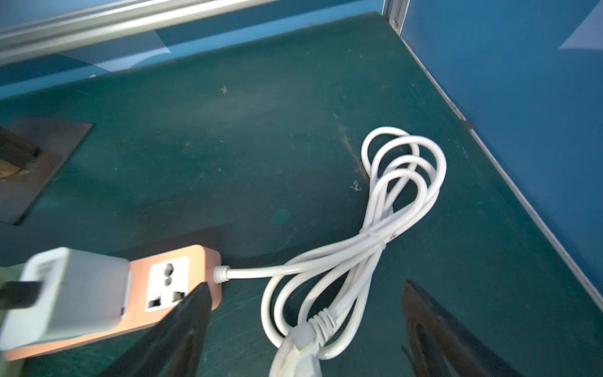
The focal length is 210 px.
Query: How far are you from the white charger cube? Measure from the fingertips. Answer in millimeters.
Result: 163
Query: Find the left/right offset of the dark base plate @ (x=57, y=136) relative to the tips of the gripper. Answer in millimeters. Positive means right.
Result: -350
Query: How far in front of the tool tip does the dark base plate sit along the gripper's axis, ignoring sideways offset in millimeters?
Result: 226
